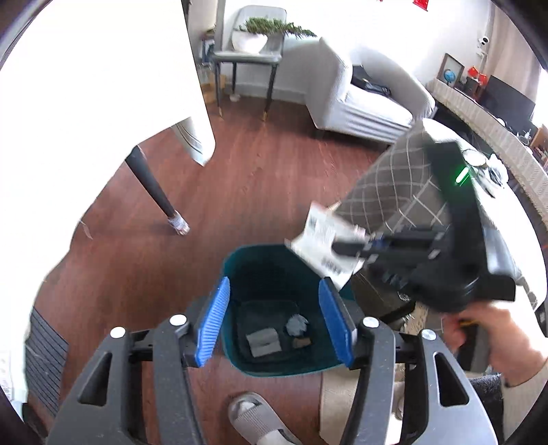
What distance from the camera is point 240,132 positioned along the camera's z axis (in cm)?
109.9

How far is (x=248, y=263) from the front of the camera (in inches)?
15.93

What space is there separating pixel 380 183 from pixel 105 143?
1.592 ft

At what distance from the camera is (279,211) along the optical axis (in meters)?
0.79

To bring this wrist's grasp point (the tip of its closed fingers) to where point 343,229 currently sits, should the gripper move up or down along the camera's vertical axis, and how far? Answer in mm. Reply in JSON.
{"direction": "up", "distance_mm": 32}

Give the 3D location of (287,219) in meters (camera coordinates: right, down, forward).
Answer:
(0.055, -0.026, 0.773)

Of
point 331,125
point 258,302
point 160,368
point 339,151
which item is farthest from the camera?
point 339,151

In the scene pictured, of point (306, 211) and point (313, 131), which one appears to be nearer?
point (306, 211)

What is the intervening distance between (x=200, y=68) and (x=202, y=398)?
3.14 metres

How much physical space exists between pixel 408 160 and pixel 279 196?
0.57 m

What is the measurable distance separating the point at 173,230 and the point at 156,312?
29.2 cm

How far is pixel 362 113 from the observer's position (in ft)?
3.06

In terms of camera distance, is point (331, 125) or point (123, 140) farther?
point (331, 125)

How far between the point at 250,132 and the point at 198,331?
119.4 centimetres

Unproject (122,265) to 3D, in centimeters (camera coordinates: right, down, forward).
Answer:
(-50.7, 12.9, 57.1)

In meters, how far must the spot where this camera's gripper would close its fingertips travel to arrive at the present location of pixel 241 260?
0.26

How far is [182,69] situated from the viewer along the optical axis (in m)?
0.26

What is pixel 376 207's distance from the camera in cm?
42.6

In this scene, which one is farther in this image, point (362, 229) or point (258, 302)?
point (258, 302)

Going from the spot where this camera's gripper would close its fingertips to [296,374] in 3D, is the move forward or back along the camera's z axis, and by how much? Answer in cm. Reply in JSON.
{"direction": "forward", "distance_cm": 11.7}

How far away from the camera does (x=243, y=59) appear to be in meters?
0.90

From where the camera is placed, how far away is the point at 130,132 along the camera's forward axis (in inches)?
9.24

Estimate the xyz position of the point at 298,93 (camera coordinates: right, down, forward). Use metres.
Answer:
(0.206, -1.068, 1.429)

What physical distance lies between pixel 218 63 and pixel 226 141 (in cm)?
53.2

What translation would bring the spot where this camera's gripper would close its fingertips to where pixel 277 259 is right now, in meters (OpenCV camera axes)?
(0.011, 0.030, 0.283)

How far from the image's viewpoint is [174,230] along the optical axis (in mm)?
681

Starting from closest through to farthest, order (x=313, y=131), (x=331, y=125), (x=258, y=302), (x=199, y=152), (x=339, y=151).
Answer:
(x=199, y=152) < (x=258, y=302) < (x=331, y=125) < (x=339, y=151) < (x=313, y=131)
